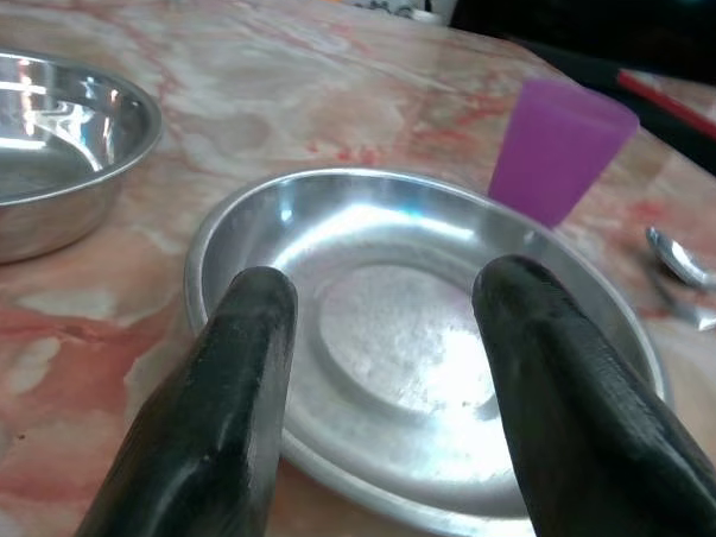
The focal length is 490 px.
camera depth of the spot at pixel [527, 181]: 288 mm
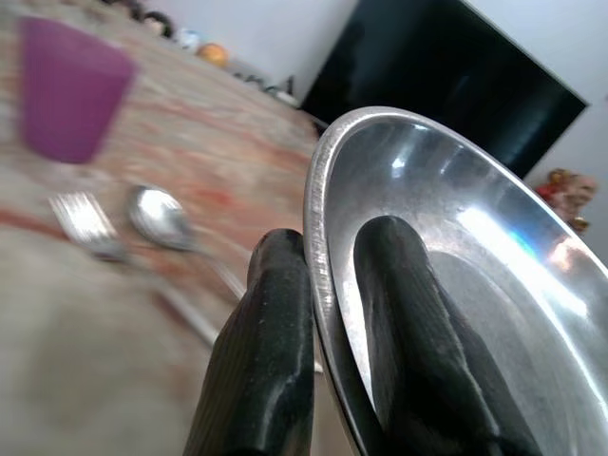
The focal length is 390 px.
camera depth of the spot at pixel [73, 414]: 151 mm
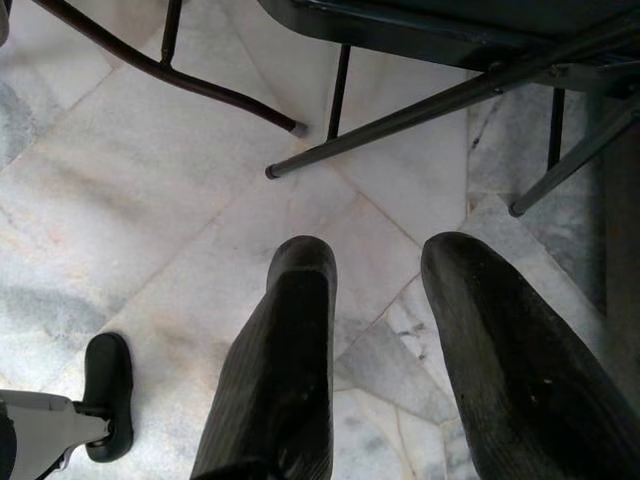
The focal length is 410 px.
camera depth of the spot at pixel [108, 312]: 653 mm
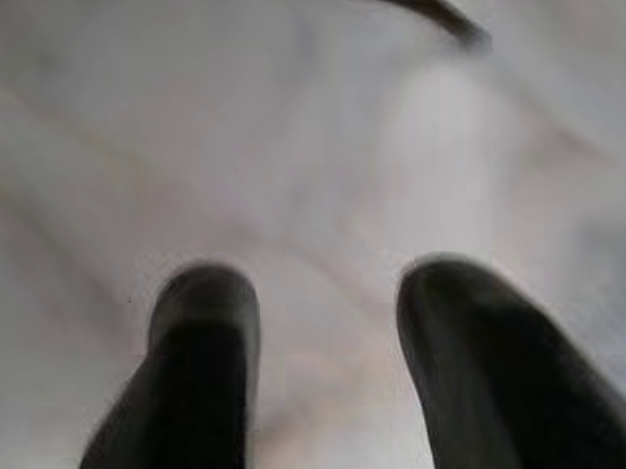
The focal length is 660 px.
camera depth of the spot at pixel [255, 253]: 653 mm
